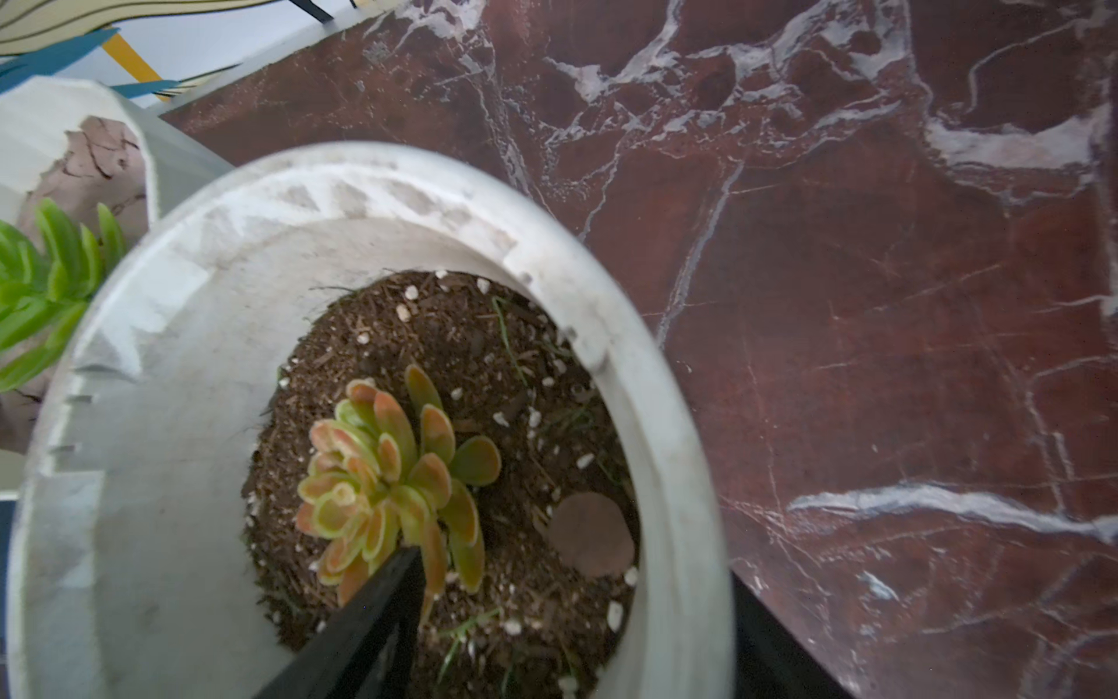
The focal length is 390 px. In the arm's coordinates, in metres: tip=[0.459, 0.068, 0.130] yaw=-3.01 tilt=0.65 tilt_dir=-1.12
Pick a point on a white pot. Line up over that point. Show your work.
White pot: at (134, 610)
Where the gripper would land: (559, 554)
Offset right in the picture ≈ -0.115 m
Offset up in the picture ≈ -0.017 m
Picture right, in the arm's axes = (cos(yaw), sin(yaw)) = (cos(-3.01), sin(-3.01)) = (-0.991, -0.131)
Picture up, in the arm's axes = (-sin(yaw), cos(yaw)) = (0.131, -0.991)
Move = offset right * picture right + offset up * picture up = -0.115 * (-0.991, -0.131) + (-0.017) * (0.131, -0.991) = (0.112, 0.032) m
Goal = tip + move = (0.459, 0.068) + (0.112, 0.032) = (0.571, 0.100) m
Distance to move = sqrt(0.112^2 + 0.032^2) = 0.116 m
Lined up before the move (within 0.02 m)? 0.116 >= 0.02, so no
